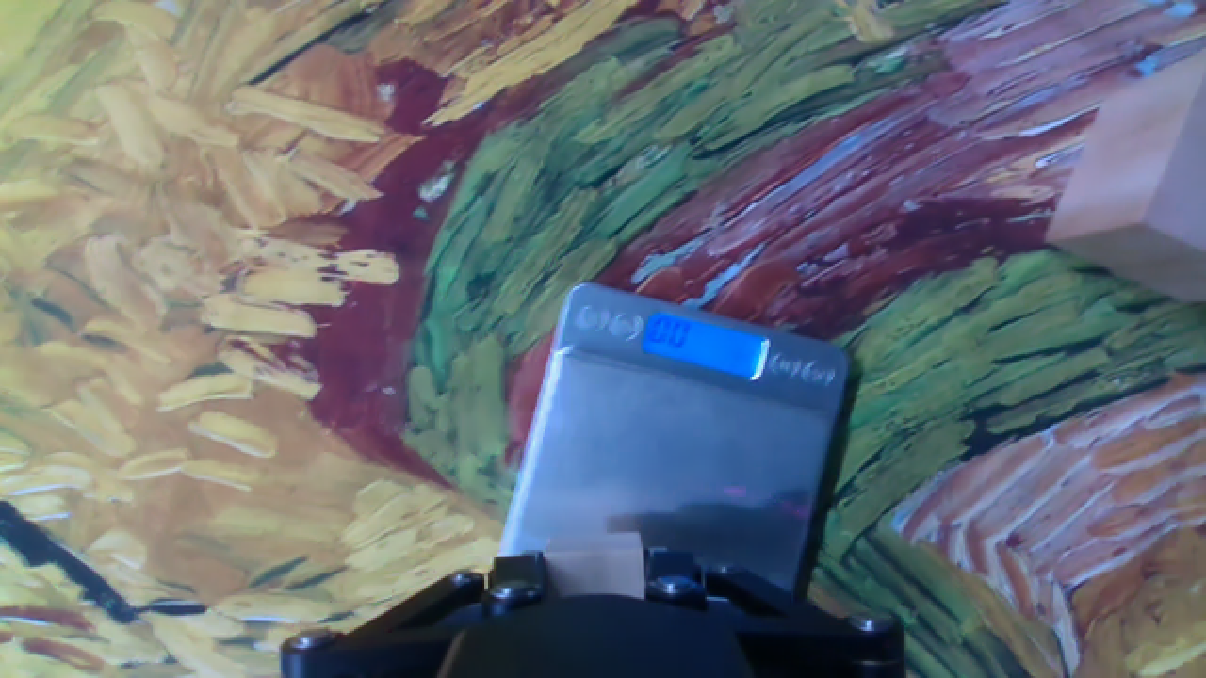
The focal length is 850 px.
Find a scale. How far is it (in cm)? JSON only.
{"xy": [688, 407], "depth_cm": 30.5}
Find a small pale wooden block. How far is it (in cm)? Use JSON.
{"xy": [1127, 223], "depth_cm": 26.6}
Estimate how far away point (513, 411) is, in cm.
31.9
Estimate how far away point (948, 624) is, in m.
0.315
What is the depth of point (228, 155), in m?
0.318
